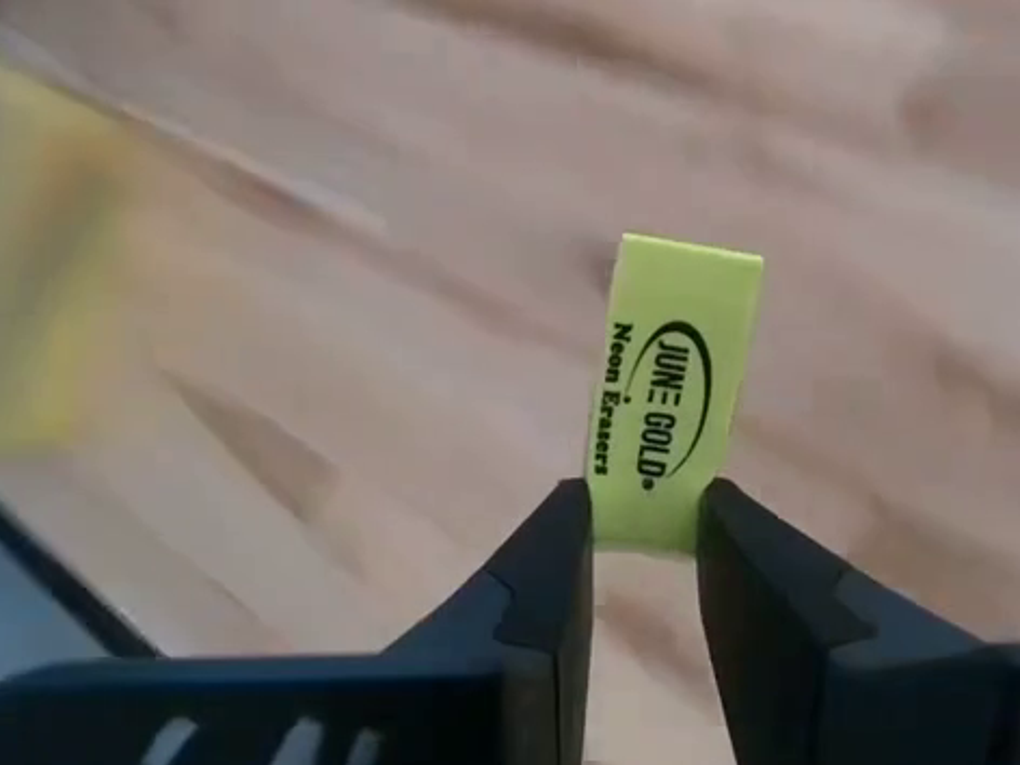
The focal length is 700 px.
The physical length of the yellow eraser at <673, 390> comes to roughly 4 centimeters.
